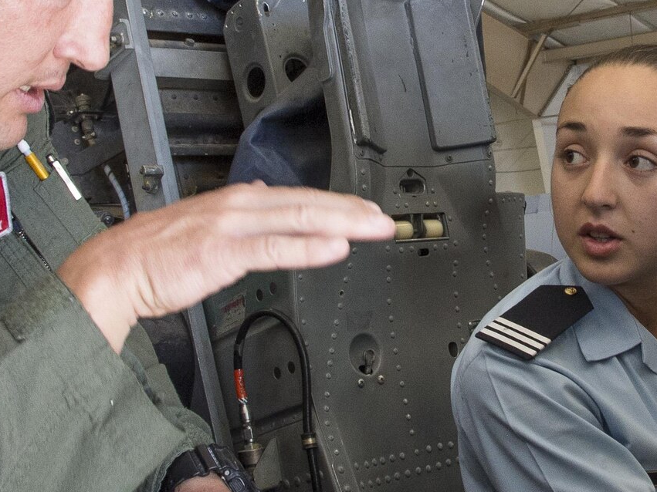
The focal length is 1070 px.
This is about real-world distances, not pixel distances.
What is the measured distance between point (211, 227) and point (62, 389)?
0.16 m

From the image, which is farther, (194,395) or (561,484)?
(194,395)

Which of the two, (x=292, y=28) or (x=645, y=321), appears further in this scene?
(x=292, y=28)

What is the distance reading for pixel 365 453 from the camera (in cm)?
229

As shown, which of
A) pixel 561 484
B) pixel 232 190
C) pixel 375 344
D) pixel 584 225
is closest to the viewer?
pixel 232 190

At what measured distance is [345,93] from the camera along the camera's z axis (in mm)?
2310

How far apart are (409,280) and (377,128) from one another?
0.35m

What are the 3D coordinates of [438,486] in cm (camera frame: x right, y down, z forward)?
(24, 52, 235)

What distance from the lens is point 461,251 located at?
2487 millimetres

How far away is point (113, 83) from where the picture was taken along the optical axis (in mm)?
2756

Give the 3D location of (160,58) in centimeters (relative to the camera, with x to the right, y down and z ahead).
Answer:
(-42, -47, 276)

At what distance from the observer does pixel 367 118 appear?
2.32 metres

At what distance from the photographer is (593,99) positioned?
1438 mm

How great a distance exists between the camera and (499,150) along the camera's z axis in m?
14.5

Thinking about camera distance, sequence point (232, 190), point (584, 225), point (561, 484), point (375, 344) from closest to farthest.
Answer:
point (232, 190) → point (561, 484) → point (584, 225) → point (375, 344)

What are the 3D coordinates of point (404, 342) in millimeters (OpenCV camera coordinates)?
(171, 212, 2381)

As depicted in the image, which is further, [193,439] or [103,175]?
[103,175]

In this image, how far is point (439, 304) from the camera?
2.44m

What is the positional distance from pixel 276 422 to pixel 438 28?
964mm

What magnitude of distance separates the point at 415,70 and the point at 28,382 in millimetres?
1753

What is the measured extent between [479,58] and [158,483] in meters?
1.56

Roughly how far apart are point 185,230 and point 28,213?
2.15 ft

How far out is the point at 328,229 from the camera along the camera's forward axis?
2.66 ft
